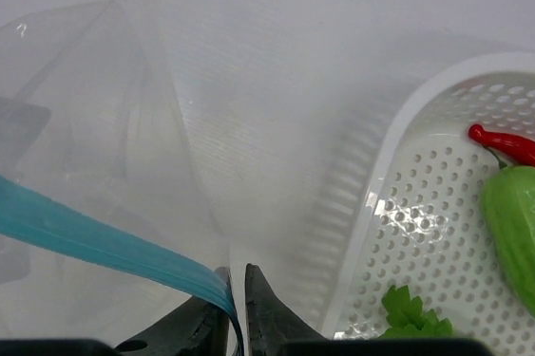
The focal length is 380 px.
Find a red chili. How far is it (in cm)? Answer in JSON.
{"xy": [520, 148], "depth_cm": 27.0}
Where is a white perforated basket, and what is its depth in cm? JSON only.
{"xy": [421, 237], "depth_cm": 29.7}
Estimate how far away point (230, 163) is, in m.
0.30
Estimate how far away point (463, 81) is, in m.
0.21
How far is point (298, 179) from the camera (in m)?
0.30
